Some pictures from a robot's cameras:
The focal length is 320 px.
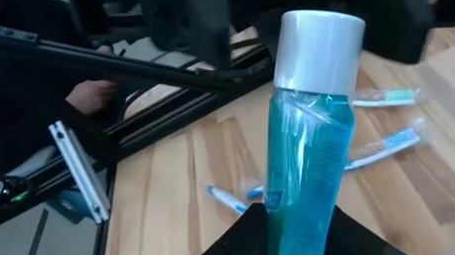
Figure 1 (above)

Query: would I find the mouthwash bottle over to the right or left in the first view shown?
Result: Right
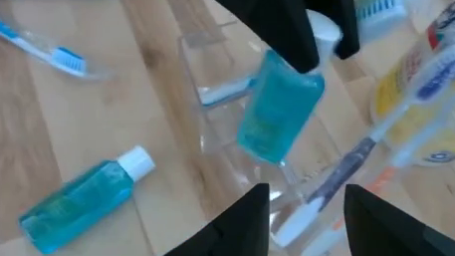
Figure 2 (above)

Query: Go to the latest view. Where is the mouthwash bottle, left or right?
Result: Left
